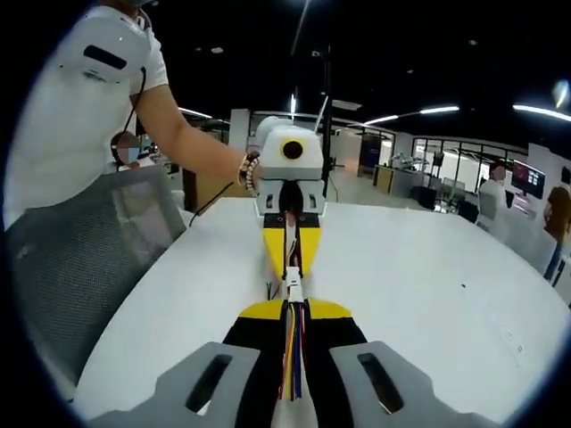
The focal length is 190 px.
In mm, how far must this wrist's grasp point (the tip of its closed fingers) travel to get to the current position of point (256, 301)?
130

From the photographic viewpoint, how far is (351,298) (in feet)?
0.806

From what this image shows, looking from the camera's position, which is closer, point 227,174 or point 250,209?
point 227,174

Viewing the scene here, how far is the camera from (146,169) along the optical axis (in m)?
0.312

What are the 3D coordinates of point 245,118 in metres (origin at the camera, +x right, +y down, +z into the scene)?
(-1.474, -3.145, 5.257)

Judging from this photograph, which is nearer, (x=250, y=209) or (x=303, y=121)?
(x=250, y=209)

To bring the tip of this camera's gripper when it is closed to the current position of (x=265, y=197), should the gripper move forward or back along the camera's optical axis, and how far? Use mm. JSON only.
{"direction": "forward", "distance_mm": 95}

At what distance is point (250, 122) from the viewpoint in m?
5.340

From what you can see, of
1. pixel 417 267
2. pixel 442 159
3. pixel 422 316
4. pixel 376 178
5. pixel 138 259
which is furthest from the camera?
pixel 376 178

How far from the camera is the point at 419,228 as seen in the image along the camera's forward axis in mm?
525

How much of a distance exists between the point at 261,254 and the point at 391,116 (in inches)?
250.54

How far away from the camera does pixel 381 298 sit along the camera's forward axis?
243mm

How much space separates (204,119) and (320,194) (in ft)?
21.525

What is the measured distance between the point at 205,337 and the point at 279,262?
0.128 metres

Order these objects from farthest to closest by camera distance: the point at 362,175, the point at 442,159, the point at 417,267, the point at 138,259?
the point at 362,175
the point at 442,159
the point at 417,267
the point at 138,259

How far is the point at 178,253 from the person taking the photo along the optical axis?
1.002 feet

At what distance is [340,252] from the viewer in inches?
14.41

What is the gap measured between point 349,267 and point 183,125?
1.429ft

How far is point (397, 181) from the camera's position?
4.388 metres

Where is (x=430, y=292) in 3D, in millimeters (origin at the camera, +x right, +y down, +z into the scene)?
(240, 130, 245)

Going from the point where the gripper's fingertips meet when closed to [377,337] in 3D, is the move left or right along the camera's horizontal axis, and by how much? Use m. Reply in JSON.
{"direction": "right", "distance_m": 0.092}

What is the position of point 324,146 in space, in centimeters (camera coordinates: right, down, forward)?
(14.3, -32.0, 80.2)

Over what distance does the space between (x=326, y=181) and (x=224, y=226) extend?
1.835ft

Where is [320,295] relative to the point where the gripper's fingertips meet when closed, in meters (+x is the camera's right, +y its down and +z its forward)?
(0.029, 0.056, 0.123)

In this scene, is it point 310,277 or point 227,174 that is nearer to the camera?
point 310,277

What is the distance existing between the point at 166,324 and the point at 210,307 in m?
0.065

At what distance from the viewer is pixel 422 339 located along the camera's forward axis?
0.161 metres
